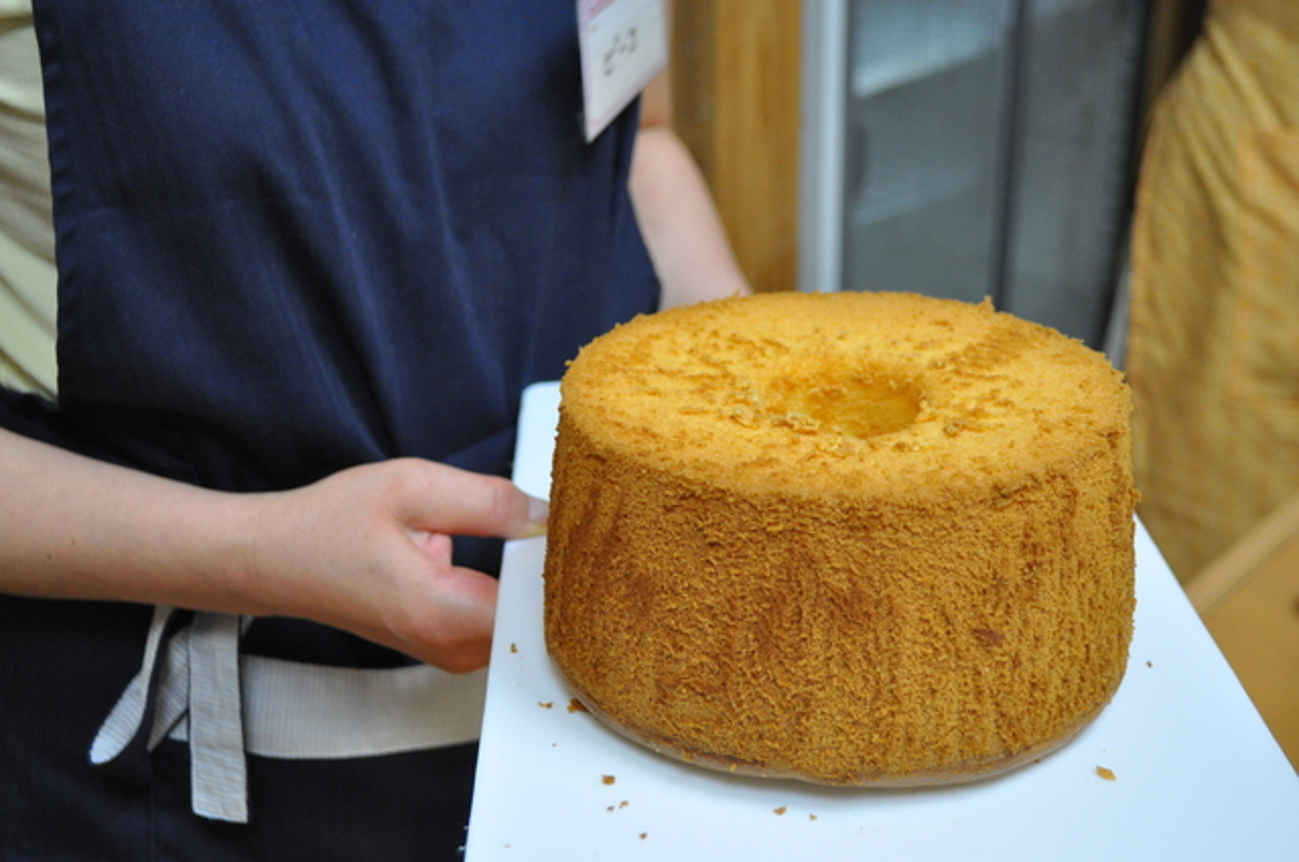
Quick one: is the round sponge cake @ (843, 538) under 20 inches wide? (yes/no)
yes
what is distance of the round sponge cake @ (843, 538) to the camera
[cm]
60.8 centimetres
